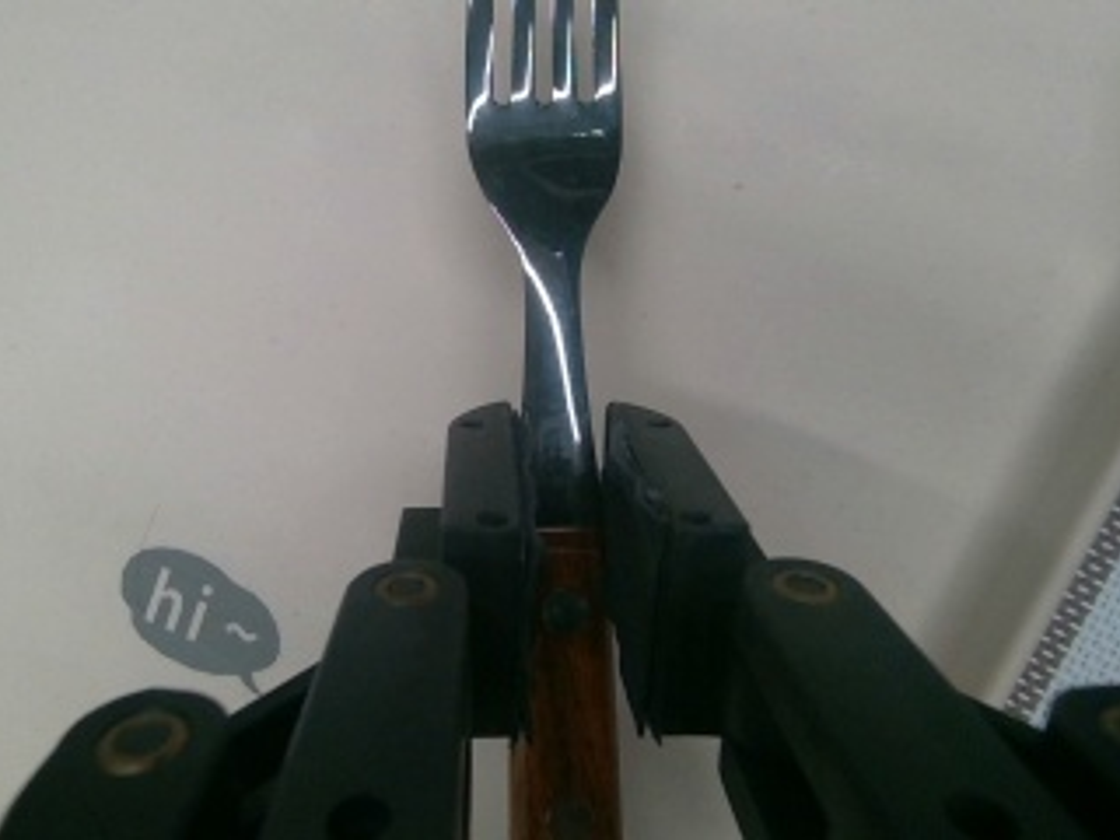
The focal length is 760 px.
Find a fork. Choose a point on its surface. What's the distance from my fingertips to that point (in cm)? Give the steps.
Where the fingertips would meet: pixel (552, 464), depth ≈ 11.2 cm
Fork: pixel (540, 145), depth ≈ 9.9 cm
Ahead = object depth − fingertip depth = 9.9 − 11.2 = -1.3 cm
Right of the fingertips ≈ -0.3 cm
Down from the fingertips ≈ -4.2 cm
Distance = √(ahead² + right² + down²) = √((-1.3)² + (-0.3)² + (-4.2)²) = 4.4 cm
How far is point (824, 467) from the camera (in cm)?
12.3
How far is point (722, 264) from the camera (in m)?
0.13
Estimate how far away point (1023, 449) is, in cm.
11.7
